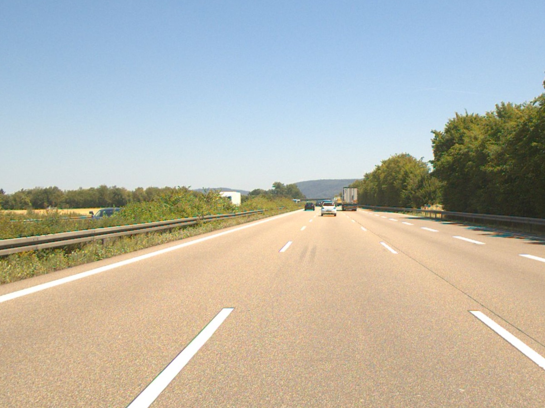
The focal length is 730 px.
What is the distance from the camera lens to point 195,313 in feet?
33.9

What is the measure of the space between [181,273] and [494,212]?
45398mm

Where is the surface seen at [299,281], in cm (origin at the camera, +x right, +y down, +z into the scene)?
(52, 144, 1424)

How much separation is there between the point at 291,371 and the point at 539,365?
2371 mm

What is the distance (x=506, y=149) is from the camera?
4804 cm

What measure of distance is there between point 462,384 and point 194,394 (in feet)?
7.36

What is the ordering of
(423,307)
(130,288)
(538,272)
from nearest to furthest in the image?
(423,307), (130,288), (538,272)

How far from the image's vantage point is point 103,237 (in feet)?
70.7

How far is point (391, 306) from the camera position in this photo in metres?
10.9

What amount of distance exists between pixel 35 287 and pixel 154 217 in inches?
669

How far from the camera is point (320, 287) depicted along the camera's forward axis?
1327cm

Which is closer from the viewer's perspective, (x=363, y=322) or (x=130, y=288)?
(x=363, y=322)

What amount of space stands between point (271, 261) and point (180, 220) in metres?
14.3

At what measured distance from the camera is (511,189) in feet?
159

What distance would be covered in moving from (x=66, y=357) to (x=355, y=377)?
2.95 meters

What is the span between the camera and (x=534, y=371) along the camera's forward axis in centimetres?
649

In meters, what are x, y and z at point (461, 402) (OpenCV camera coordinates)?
(1.46, 1.47, 5.57)

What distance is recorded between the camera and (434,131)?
7296 centimetres

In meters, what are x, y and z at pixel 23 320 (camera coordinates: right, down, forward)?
(-3.18, 1.43, 9.75)

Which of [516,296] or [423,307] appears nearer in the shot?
[423,307]

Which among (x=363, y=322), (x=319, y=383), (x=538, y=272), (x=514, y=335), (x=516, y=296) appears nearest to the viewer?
(x=319, y=383)

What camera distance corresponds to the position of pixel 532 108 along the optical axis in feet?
141
